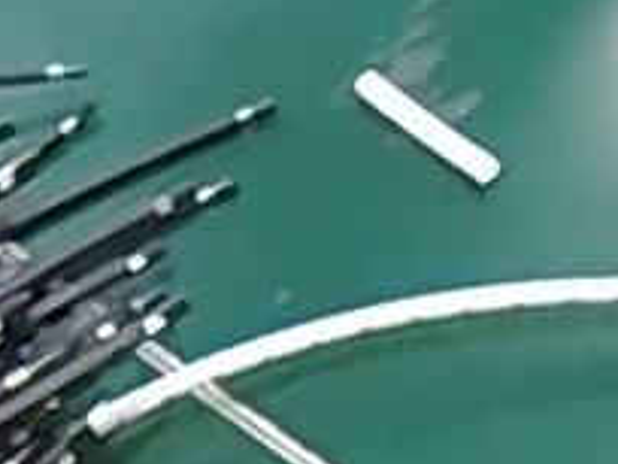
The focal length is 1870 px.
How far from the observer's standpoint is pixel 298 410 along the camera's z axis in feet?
1.560

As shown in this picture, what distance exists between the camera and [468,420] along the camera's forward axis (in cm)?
46.4

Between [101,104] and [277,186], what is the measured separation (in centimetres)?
6.5

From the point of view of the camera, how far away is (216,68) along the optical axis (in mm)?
567

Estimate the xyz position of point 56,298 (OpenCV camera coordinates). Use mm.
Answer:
(-69, 18, 516)

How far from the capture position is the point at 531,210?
0.518 m

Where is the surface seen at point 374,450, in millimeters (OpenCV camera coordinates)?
(16, 54, 466)

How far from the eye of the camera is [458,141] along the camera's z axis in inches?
20.86

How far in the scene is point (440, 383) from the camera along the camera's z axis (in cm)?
47.1

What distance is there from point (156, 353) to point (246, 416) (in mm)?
36

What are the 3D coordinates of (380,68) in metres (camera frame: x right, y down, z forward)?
(0.021, -0.049, 0.557)

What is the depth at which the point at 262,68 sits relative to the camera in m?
0.562

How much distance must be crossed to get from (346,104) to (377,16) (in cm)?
3.8

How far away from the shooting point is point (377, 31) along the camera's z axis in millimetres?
568

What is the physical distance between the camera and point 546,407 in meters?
0.460
